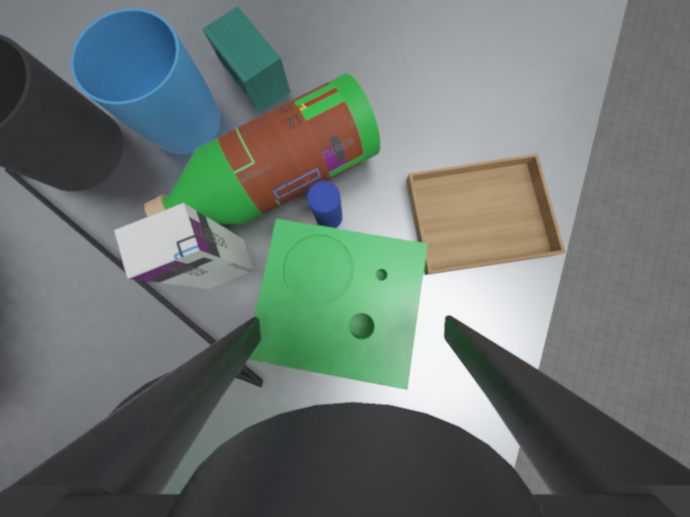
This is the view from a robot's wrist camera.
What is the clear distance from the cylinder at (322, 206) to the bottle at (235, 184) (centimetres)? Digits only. 0.7
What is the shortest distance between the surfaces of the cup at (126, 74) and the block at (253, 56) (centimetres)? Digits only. 2.3
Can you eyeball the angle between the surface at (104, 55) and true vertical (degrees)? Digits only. 0
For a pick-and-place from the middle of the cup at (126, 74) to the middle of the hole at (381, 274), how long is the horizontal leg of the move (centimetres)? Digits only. 23.1
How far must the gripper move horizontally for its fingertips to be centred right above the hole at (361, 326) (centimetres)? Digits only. 0.7
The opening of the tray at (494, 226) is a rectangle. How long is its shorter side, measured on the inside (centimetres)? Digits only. 8.0
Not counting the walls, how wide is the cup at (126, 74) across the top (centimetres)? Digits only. 7.2
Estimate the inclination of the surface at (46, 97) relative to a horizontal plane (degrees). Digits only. 90
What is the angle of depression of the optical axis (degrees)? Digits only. 81
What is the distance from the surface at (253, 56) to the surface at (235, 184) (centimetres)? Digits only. 12.1
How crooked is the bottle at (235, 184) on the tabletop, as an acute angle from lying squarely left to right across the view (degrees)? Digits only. 29
